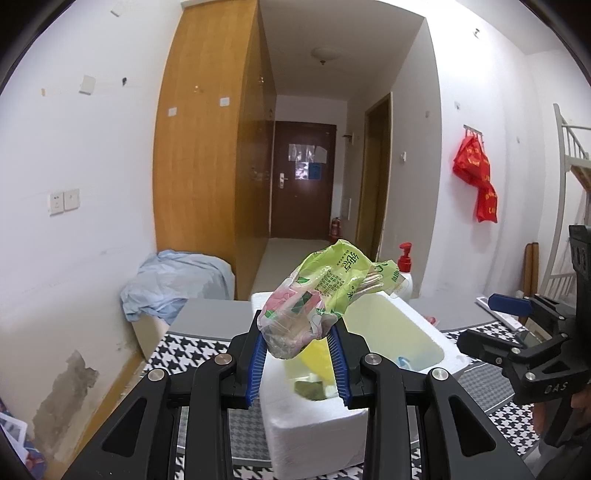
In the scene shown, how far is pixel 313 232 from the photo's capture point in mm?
3997

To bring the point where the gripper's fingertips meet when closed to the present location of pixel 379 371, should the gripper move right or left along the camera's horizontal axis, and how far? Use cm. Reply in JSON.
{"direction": "right", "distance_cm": 3.0}

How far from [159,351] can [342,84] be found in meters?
3.63

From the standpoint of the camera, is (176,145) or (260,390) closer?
(260,390)

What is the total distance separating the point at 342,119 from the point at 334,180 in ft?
3.73

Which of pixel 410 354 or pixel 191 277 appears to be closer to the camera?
pixel 410 354

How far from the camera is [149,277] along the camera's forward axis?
110.2 centimetres

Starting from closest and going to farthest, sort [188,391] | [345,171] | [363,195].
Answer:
[188,391]
[363,195]
[345,171]

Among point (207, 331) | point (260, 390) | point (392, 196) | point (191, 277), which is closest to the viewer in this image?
point (260, 390)

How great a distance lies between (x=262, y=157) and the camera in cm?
238.6

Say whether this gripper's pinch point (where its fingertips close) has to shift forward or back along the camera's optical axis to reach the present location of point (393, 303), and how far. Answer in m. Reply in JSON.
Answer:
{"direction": "forward", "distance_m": 0.125}

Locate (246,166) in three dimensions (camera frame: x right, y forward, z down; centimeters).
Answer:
(-38.0, 156.7, -67.1)

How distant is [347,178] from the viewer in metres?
3.39

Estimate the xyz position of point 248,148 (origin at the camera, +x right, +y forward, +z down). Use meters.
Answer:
(-0.370, 1.567, -0.826)

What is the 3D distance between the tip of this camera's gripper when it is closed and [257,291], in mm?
2086

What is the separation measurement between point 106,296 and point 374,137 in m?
3.00

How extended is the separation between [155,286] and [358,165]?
2788 millimetres

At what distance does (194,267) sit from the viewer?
1249 millimetres

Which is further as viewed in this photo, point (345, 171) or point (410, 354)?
point (345, 171)

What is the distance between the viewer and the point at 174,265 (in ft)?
4.10

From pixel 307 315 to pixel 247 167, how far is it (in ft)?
5.57

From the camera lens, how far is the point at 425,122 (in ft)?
4.09

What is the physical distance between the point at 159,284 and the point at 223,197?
633mm

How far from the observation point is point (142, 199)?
3.748 feet

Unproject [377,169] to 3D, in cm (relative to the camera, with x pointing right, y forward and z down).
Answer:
(99.6, 255.7, -108.6)

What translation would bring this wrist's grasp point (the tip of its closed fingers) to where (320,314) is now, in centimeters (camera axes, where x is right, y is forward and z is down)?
(1.1, -2.7, -0.8)

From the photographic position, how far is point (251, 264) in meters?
2.14
